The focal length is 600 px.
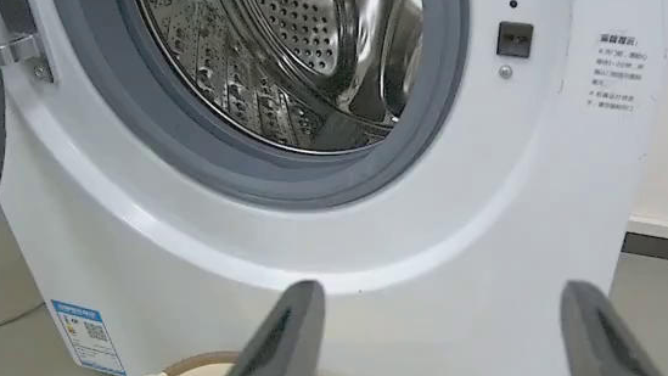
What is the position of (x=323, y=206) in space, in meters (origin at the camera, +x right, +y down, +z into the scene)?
(-0.009, 0.017, 0.530)

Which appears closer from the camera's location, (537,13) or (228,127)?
(537,13)

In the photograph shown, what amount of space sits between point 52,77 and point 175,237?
6.84 inches

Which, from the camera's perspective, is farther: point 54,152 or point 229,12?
point 229,12

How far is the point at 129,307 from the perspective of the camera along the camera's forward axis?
68.1 cm

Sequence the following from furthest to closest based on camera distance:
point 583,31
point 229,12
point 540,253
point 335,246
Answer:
1. point 229,12
2. point 335,246
3. point 540,253
4. point 583,31

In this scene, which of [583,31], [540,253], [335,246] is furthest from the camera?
[335,246]

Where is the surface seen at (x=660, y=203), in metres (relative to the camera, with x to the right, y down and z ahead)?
(0.508, 0.020, 0.877)

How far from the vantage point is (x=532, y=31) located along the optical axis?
15.24 inches

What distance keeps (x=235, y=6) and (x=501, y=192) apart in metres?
0.503

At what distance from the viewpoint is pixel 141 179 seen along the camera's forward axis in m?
0.603

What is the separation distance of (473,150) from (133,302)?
1.381ft

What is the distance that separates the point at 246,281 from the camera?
588mm

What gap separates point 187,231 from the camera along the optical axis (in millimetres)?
612

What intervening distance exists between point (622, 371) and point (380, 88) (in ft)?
2.627

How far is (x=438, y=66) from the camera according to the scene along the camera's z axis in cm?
42.2

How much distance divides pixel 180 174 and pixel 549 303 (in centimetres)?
35.0

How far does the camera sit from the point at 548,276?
447 mm

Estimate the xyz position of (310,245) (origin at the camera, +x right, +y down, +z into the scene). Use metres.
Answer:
(-0.021, 0.053, 0.553)

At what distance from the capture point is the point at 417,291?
50.7 centimetres

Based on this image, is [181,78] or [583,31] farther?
[181,78]

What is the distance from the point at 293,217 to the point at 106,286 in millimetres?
259

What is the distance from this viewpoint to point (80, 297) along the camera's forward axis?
0.711 metres
